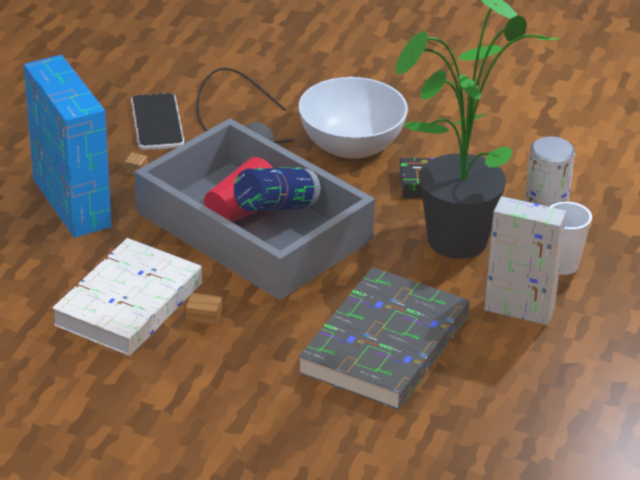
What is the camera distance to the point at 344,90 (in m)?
3.131

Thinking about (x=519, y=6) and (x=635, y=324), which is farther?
(x=519, y=6)

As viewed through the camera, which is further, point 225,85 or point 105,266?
point 225,85

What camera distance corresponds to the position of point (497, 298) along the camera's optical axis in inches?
108.57

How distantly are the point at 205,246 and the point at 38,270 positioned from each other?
0.802 feet

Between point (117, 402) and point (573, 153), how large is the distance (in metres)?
0.782

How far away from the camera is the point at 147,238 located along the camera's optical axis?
2.895 m

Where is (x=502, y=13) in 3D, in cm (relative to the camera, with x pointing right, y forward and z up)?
(24.8, 265.5, 30.8)

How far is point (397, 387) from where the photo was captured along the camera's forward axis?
2.600 meters

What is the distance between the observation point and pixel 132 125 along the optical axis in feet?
10.268

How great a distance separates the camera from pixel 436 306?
2737mm

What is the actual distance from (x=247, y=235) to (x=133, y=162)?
31.7 centimetres

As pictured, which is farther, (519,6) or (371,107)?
(519,6)

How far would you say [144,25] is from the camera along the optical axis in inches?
132.83

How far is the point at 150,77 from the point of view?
3.243 meters

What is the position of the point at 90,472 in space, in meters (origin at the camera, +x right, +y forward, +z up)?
(-0.294, 2.502, -0.298)

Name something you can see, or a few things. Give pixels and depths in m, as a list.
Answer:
- block [204,308]: 2.731 m
- box [68,145]: 2.791 m

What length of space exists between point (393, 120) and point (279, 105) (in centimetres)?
20.1
